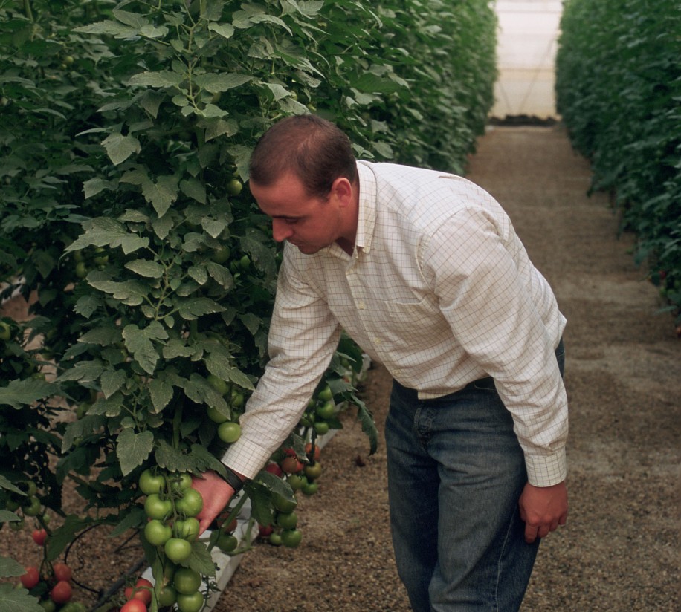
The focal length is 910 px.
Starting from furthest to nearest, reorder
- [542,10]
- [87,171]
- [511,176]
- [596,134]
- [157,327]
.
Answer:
[542,10] > [511,176] > [596,134] > [87,171] > [157,327]

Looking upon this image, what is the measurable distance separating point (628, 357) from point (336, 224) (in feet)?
13.7

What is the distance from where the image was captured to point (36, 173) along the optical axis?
2.77 metres

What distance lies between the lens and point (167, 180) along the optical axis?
2.06 meters

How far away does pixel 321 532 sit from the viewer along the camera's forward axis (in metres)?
3.52

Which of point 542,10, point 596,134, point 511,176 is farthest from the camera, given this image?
point 542,10

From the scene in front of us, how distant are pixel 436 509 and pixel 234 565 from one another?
115 centimetres

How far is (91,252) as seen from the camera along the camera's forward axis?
297 centimetres

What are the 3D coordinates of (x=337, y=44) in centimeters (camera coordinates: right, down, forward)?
(-1, -88, 306)

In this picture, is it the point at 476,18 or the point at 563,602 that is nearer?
the point at 563,602

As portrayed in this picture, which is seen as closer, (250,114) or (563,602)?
(250,114)

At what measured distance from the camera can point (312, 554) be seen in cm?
335

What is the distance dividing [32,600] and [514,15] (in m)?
28.5

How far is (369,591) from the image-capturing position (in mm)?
3139

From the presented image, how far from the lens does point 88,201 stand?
2910 mm

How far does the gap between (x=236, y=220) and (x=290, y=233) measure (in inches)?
15.7

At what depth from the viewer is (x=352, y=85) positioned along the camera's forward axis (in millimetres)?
2672

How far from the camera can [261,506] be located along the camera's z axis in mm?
2281

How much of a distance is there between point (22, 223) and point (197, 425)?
89 centimetres

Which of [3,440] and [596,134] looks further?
[596,134]

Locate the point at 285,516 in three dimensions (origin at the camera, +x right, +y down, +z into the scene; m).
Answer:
(-0.16, 0.60, 2.60)

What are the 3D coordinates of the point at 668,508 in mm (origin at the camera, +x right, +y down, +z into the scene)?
(1351, 834, 3738)

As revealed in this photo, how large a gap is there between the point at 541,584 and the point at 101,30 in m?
2.33
